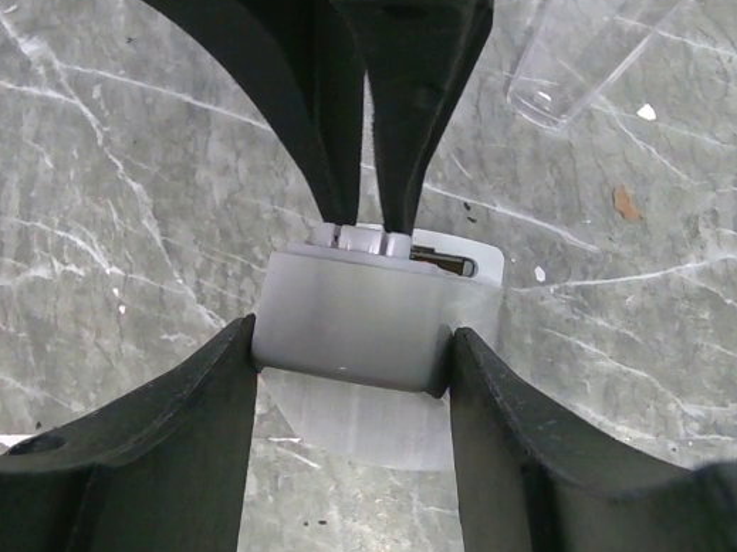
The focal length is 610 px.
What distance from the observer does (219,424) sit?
10.4cm

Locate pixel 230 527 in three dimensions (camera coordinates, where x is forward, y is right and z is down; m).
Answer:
(0.116, -0.026, 0.047)

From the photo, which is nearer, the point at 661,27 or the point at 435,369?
the point at 435,369

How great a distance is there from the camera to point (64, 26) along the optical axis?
1.225ft

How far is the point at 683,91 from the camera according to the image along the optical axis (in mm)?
323

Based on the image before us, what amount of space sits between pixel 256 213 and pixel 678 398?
239 mm

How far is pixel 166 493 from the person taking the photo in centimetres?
7.9

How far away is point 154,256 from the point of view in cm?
34.3

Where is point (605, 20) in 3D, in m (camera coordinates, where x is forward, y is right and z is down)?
(0.333, 0.132, -0.142)

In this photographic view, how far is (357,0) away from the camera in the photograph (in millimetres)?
91

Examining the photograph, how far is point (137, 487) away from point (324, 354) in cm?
5.9

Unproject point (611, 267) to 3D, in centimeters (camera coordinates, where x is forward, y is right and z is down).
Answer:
(31.3, 12.6, -0.4)

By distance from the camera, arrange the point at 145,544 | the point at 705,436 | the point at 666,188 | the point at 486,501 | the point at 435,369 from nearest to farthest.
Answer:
the point at 145,544 < the point at 486,501 < the point at 435,369 < the point at 705,436 < the point at 666,188

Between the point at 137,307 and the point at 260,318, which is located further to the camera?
the point at 137,307

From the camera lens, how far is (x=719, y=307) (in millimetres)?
304

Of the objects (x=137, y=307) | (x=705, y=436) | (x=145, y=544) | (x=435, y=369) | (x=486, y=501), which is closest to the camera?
(x=145, y=544)

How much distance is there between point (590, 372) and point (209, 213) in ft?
0.722

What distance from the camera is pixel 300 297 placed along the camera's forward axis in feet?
0.419

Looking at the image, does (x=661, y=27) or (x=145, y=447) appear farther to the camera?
(x=661, y=27)

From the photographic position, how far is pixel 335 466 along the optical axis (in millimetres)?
315

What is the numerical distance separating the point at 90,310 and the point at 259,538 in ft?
0.505

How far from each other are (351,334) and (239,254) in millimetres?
225
